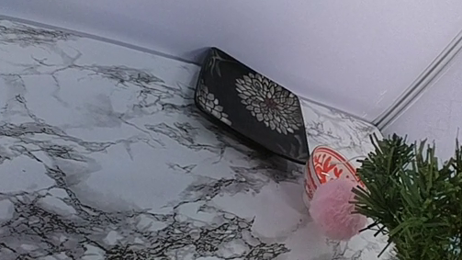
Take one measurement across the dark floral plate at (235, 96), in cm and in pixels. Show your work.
True size ≈ 19.6 cm
Opposite edges: (200, 74), (306, 138)
Size in pixels = √((306 − 200)² + (138 − 74)²) = 124 px
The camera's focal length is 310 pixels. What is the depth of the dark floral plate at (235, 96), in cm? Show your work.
Depth = focal length × true size ÷ size in pixels = 310 × 19.6 ÷ 124 = 49.0 cm
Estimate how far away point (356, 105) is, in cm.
78.0
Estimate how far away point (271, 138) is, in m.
0.459
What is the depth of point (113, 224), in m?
0.253
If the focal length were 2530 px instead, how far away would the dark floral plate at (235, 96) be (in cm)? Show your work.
Depth = focal length × true size ÷ size in pixels = 2530 × 19.6 ÷ 124 = 399.9 cm
